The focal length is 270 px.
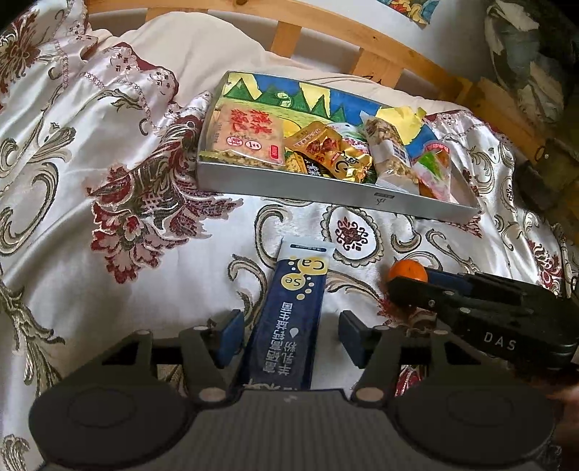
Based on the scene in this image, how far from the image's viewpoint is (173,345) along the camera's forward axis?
0.088 m

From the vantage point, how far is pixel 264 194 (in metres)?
0.248

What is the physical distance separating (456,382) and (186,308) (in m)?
0.152

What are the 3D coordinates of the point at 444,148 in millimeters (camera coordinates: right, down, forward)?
(219, -149, 320)

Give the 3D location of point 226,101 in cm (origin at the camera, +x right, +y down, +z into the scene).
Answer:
(-9.5, -22.0, 34.0)

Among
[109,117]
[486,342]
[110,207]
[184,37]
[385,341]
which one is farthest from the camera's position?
[184,37]

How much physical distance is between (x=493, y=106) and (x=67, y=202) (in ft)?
2.835

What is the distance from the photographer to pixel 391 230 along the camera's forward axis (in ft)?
0.888

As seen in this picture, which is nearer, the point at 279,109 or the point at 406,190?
the point at 406,190

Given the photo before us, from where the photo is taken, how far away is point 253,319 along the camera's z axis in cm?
17.1

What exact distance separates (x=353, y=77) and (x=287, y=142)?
11.73 inches

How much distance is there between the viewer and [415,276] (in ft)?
0.628

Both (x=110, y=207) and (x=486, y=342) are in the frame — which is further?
(x=110, y=207)

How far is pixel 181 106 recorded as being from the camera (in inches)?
12.34

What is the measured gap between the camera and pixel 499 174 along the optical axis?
1.238ft

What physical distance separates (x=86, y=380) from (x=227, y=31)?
0.506m

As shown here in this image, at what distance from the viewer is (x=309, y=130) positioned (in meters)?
0.303

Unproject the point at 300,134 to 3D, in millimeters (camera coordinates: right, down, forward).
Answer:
(11, -141, 300)

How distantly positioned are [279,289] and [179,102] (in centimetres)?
31.2

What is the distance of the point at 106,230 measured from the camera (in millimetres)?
150

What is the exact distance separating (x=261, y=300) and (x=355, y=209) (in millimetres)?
151

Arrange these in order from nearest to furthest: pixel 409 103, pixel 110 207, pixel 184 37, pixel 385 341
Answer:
1. pixel 385 341
2. pixel 110 207
3. pixel 184 37
4. pixel 409 103

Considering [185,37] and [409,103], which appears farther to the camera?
[409,103]
